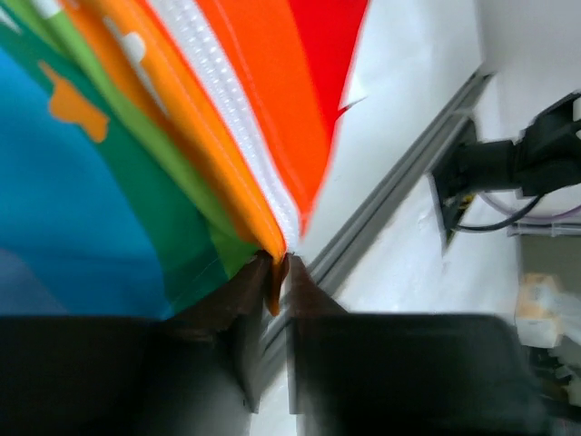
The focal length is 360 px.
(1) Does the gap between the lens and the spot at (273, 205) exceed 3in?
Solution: Yep.
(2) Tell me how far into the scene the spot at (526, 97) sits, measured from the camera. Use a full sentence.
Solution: The image puts the spot at (526, 97) at a depth of 24.7in.
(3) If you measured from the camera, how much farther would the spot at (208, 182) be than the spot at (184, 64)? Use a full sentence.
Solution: Along the depth axis, the spot at (208, 182) lies beyond the spot at (184, 64) by 0.9in.
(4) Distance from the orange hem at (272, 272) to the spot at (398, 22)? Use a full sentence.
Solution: The distance from the spot at (398, 22) to the orange hem at (272, 272) is 12.2in.
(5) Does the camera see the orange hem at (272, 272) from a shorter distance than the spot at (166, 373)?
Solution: Nope.
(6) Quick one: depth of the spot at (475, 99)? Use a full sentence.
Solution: Seen from the camera, the spot at (475, 99) lies at a depth of 20.7in.
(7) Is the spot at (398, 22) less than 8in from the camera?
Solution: Nope.
